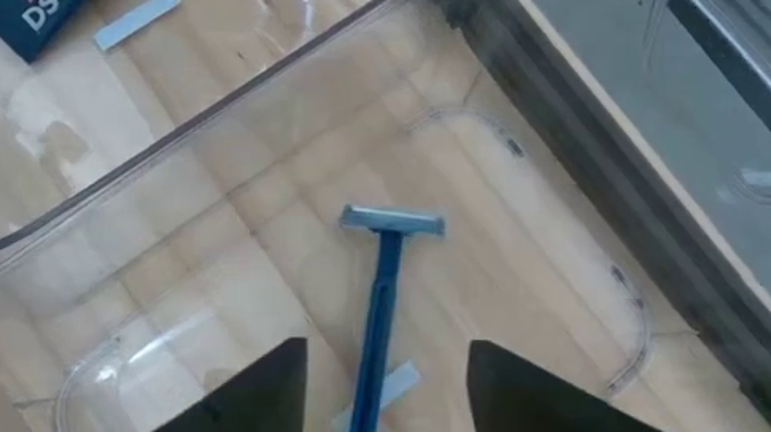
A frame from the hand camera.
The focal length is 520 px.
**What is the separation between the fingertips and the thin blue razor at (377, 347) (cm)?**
9.3

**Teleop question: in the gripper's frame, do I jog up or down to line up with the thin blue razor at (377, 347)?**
down

